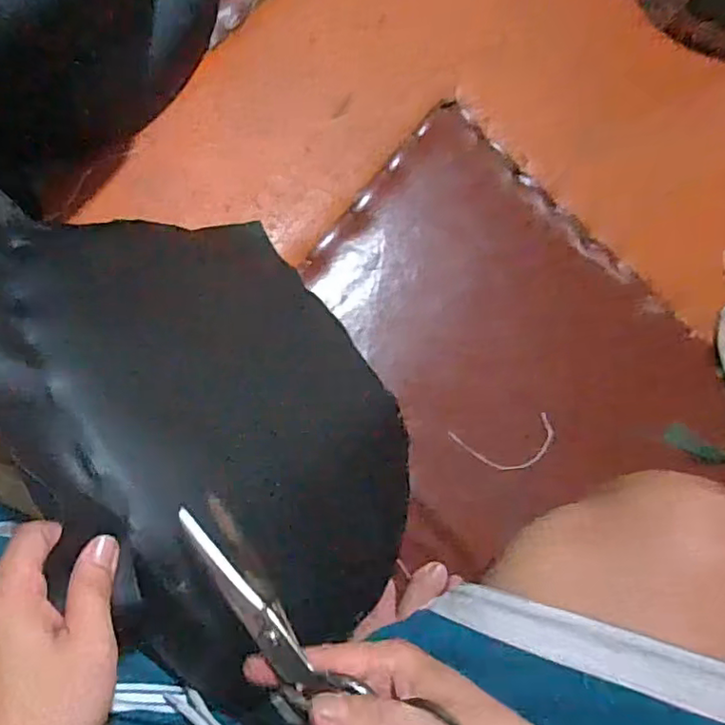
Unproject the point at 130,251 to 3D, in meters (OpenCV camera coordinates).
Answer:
(-0.215, -0.098, 0.530)

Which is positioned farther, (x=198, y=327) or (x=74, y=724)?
(x=198, y=327)

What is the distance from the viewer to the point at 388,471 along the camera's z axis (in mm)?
590

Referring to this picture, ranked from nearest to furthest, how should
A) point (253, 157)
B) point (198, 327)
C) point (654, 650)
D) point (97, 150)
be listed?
point (654, 650) < point (198, 327) < point (97, 150) < point (253, 157)

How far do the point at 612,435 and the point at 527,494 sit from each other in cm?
12.2

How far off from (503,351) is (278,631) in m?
0.50

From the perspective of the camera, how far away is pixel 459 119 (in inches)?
30.96

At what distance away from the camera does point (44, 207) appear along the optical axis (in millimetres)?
644

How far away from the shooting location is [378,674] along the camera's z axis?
0.33 meters

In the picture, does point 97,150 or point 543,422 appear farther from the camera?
point 543,422

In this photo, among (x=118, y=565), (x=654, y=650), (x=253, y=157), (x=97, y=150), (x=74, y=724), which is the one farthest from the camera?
(x=253, y=157)

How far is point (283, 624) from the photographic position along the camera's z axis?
0.32 meters

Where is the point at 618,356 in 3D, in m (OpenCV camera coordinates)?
(0.283, -0.002, 0.752)

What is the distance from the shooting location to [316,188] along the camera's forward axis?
73.7 cm

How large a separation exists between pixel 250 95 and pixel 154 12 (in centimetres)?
13.8

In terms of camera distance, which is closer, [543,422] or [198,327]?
[198,327]

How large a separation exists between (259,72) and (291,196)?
159 mm

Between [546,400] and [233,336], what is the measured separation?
383mm

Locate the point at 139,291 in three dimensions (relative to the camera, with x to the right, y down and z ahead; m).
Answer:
(-0.201, -0.060, 0.513)

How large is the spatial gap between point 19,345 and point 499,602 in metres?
0.36

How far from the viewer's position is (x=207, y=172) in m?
0.70

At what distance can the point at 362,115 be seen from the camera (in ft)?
2.50

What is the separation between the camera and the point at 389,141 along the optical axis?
2.501 feet
